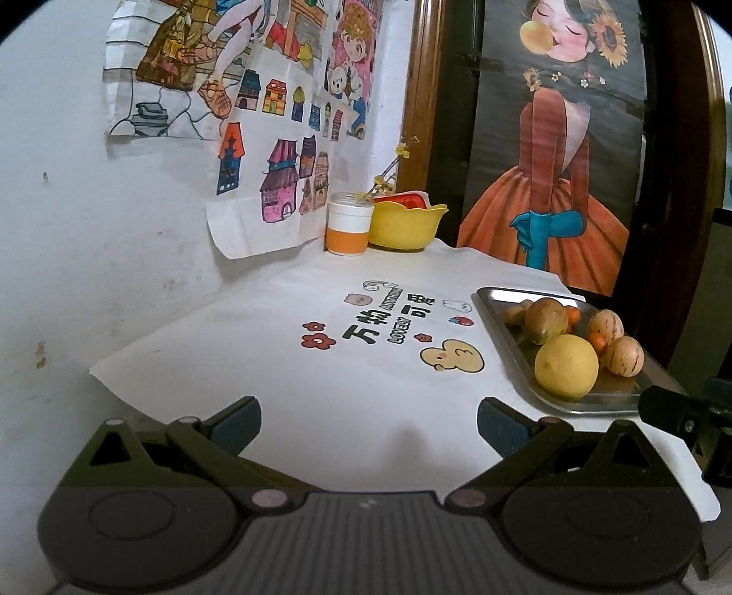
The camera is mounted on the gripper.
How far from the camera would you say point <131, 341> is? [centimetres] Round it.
25

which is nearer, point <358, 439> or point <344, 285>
point <358, 439>

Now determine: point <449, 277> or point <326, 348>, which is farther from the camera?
point <449, 277>

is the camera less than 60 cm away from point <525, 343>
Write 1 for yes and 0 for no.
1

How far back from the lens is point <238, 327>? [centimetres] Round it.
31

